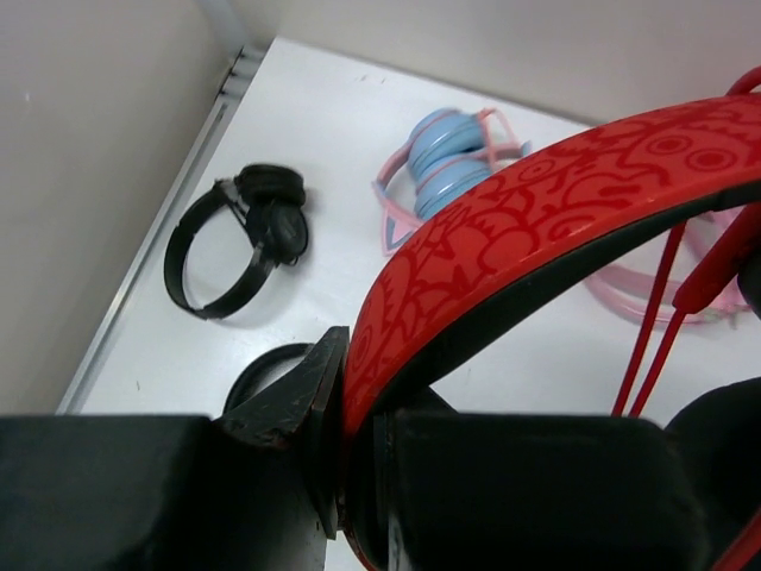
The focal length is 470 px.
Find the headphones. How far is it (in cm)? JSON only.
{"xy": [265, 196], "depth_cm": 47.6}
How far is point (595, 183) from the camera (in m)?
0.072
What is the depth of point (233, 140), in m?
0.562
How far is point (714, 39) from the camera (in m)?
0.378
